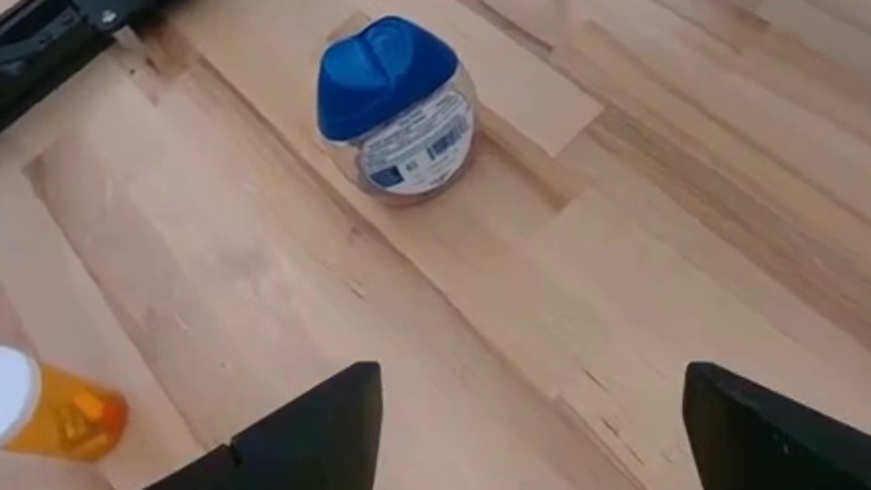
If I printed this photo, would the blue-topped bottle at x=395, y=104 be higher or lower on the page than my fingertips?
higher
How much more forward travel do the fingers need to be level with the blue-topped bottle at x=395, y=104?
0.19 m
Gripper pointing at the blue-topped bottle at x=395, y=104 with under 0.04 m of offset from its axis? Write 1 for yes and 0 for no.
0
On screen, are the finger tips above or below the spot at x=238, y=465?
above
